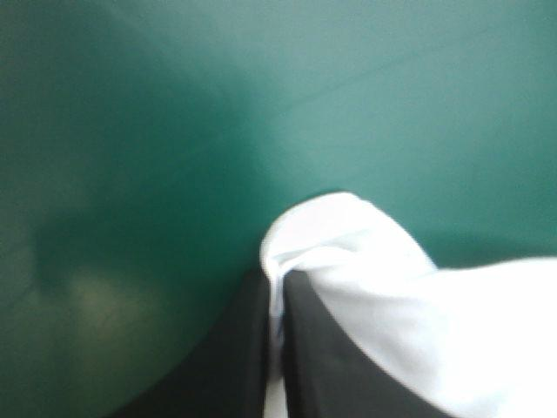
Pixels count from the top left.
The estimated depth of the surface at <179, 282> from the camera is 4.6 inches.
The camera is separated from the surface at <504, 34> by 4.5 inches.
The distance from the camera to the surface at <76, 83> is 4.1 inches.
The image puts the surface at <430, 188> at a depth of 4.7 inches.
